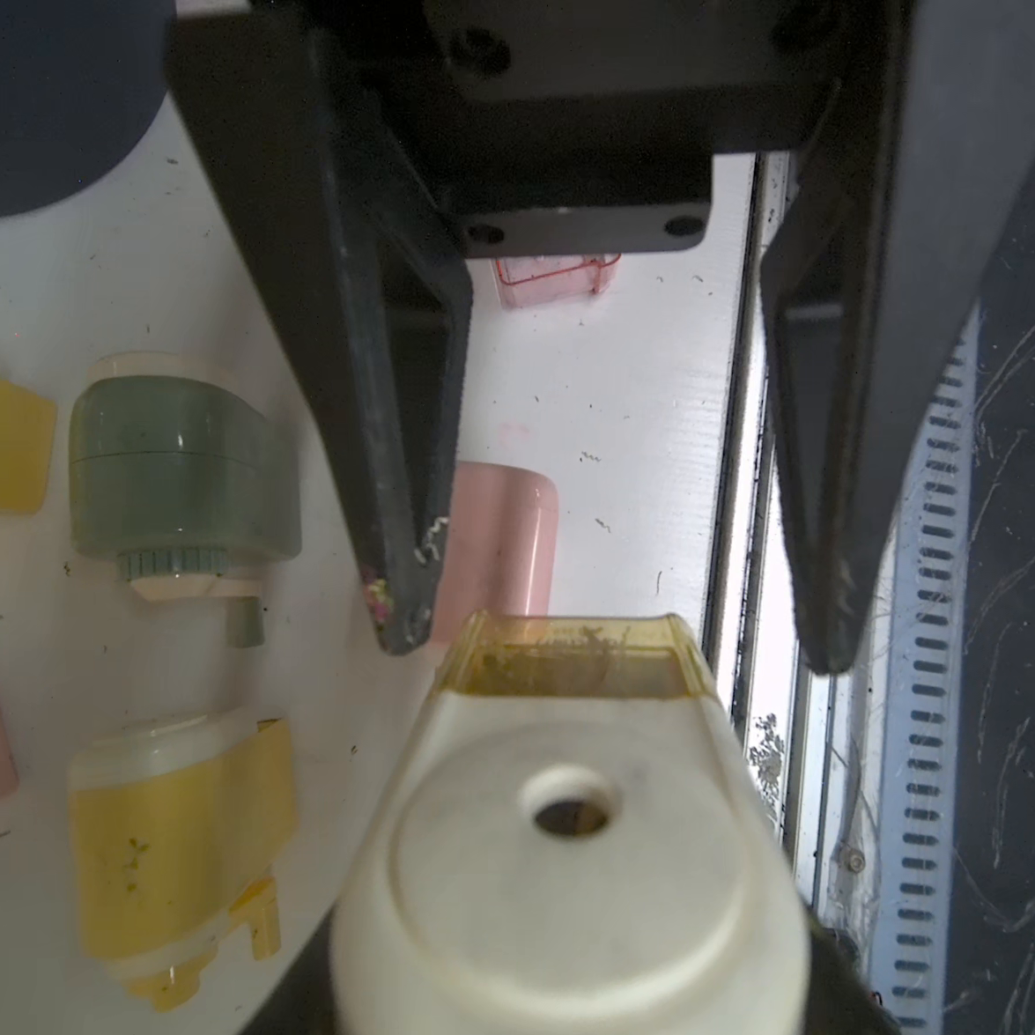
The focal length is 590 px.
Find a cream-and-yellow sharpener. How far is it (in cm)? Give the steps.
Location: (181, 798)
Endpoints: (174, 717), (198, 985)
Span in the image = sqrt((198 - 174)**2 + (985 - 717)**2) = 269 px
Real span ~ 8.5 cm
Distance from the camera = focal length * real span / span in the image = 590 * 8.5 / 269 = 18.6 cm
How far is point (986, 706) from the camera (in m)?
0.298
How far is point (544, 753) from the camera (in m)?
0.072
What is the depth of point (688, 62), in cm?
7.3
